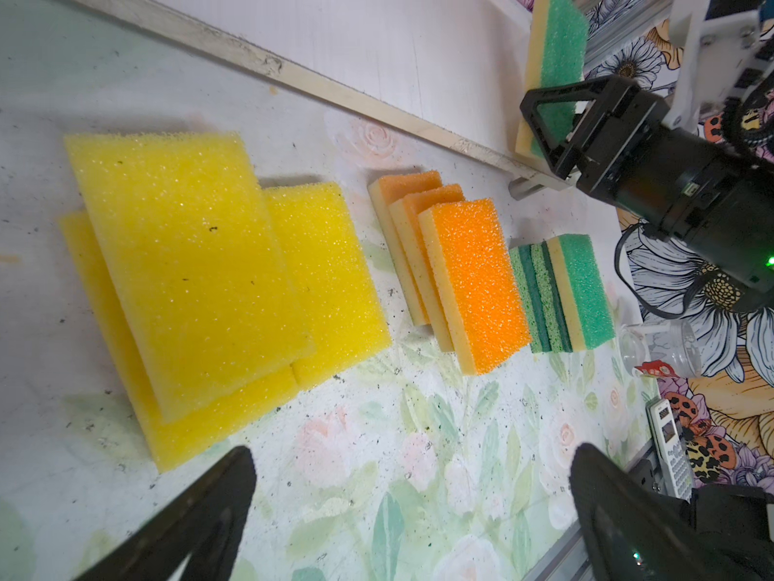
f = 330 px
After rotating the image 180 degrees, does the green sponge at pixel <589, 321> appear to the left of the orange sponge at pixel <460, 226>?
Yes
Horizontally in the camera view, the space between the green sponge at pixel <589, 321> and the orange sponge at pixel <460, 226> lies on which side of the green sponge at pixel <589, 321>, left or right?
Left
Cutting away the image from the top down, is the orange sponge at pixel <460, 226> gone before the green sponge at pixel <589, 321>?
Yes
